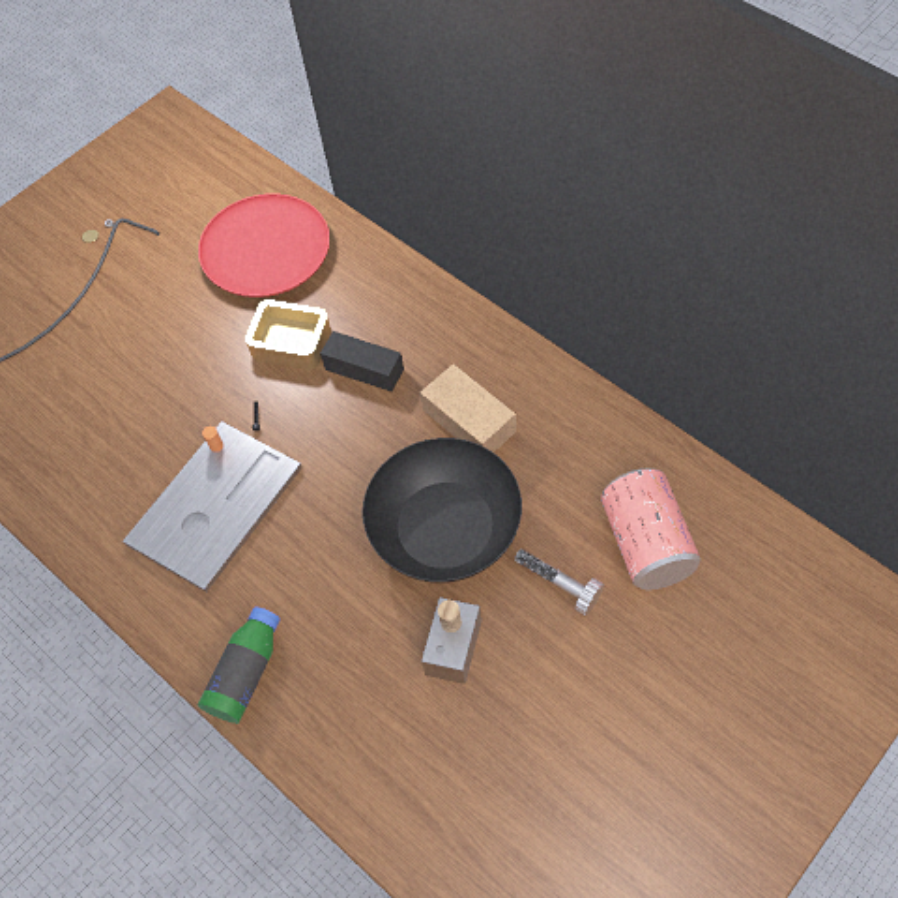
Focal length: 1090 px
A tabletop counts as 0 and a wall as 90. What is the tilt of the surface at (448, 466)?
44°
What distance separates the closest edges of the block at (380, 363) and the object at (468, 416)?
4.6 cm
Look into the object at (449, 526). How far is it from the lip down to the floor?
4.3 cm
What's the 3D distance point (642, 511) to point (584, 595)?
10.5 cm
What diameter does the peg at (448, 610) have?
2.1 cm
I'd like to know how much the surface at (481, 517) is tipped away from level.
2°
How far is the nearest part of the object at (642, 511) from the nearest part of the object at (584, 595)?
2.8 cm
